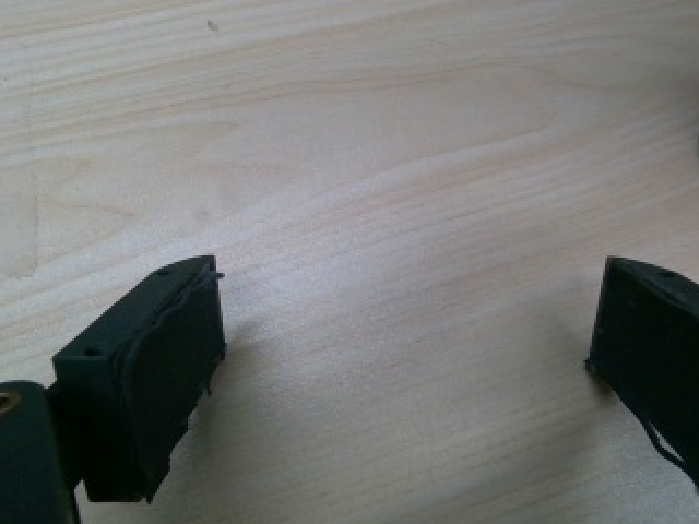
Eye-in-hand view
Q1. Give me the range from the camera to the surface at column 151, row 346.
a: 12.3 centimeters
b: 6.6 centimeters
A1. b

Q2. does the surface at column 300, row 474 exceed 4.7 centimeters in distance from the camera
a: No
b: Yes
A2. b

Q3. Is the surface at column 656, row 407 less than 4.2 centimeters from the camera?
a: Yes
b: No
A3. b

Q4. Could you estimate how far the surface at column 354, row 143 is from the camera?
a: 25.0 centimeters
b: 13.1 centimeters
c: 47.6 centimeters
A4. b

Q5. Tell me how far into the scene the surface at column 335, row 389 sits, measured from the camera.
a: 5.5 centimeters
b: 18.0 centimeters
c: 3.0 centimeters
d: 10.0 centimeters
A5. d

Q6. Depth of the surface at column 252, row 431 from the viewer?
a: 4.8 centimeters
b: 6.8 centimeters
c: 9.6 centimeters
A6. c

Q7. Tell me how far it is between the surface at column 354, row 143 and the surface at column 420, row 241.
a: 1.9 centimeters
b: 3.6 centimeters
A7. b

